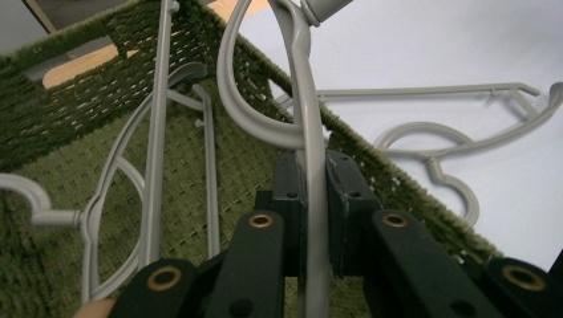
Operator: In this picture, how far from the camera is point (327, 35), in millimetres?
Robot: 443 mm.
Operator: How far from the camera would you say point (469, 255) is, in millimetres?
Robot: 171 mm.
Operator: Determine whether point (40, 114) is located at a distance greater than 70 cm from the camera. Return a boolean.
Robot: False
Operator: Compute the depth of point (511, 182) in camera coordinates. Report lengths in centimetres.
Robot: 32.0 cm.
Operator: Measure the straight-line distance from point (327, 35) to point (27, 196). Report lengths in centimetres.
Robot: 41.0 cm.
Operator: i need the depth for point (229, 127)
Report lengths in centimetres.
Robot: 33.8 cm.
